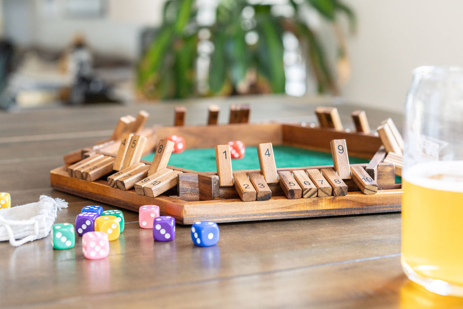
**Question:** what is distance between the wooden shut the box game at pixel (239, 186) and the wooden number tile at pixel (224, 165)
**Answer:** 21 mm.

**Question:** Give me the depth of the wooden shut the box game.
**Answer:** 543 mm.

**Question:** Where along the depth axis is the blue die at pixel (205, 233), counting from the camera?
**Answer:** 483 mm.

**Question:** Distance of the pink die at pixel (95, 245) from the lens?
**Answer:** 469 mm.

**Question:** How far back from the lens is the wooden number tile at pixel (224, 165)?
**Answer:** 552 mm.

